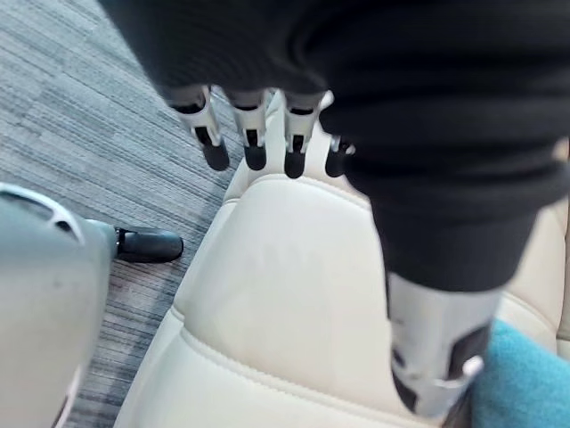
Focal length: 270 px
The camera sees the surface at (118, 100) at a depth of 0.538 metres.
In terms of distance to the camera, between the blue cushion at (525, 382) and the surface at (252, 65) the larger belongs to the blue cushion at (525, 382).
The camera's distance to the surface at (433, 14) comes out to 0.037 metres.
Of the surface at (536, 390) and the surface at (21, 147), the one farther from the camera is the surface at (21, 147).
